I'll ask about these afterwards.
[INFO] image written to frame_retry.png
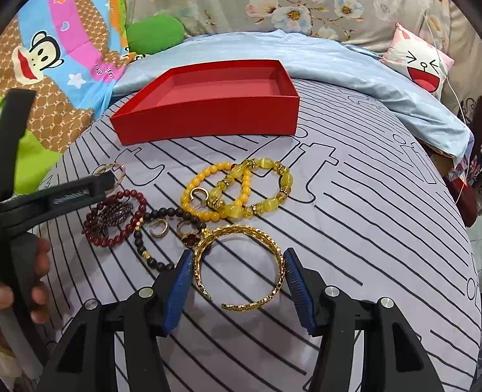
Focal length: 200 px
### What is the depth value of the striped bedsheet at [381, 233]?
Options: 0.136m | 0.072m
0.136m

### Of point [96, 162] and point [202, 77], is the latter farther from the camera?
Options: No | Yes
Yes

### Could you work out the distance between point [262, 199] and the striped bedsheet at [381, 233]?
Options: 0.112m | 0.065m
0.112m

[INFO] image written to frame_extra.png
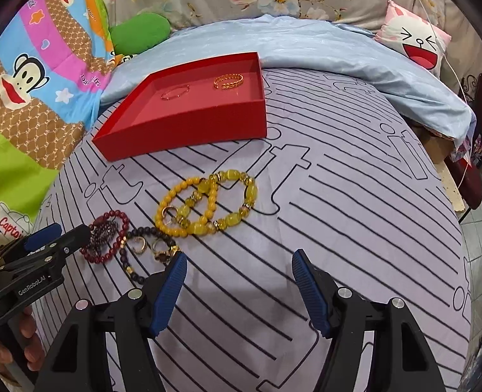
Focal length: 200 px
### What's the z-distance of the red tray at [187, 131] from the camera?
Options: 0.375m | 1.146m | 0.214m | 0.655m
0.214m

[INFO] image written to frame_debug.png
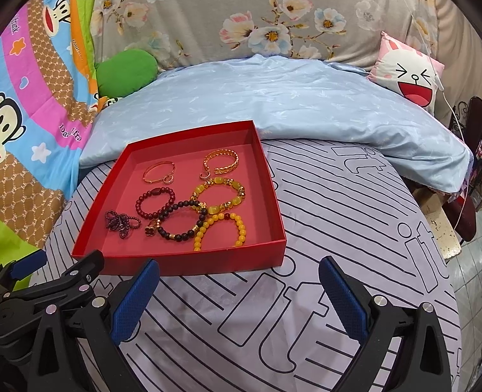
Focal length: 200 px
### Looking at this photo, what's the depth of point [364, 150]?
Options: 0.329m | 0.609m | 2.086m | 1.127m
0.329m

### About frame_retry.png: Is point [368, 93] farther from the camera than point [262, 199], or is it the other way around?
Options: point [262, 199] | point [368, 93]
point [368, 93]

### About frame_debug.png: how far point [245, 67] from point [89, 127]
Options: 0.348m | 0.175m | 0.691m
0.691m

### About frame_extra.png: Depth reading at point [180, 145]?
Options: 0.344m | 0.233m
0.233m

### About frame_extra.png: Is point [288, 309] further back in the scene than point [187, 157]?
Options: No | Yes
No

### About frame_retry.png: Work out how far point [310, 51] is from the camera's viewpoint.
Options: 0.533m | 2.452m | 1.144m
0.533m

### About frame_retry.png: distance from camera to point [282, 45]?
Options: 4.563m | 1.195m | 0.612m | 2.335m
0.612m

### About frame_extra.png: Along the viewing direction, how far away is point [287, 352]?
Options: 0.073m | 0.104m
0.104m

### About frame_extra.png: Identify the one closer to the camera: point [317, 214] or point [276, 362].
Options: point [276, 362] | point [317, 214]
point [276, 362]

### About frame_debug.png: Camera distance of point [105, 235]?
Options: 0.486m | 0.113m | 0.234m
0.234m

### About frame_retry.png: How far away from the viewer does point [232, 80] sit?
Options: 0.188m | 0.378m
0.378m

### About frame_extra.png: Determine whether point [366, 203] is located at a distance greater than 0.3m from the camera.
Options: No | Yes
No

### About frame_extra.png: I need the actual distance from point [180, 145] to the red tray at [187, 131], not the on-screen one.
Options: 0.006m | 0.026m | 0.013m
0.026m

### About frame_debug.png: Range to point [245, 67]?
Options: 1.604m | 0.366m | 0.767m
0.767m

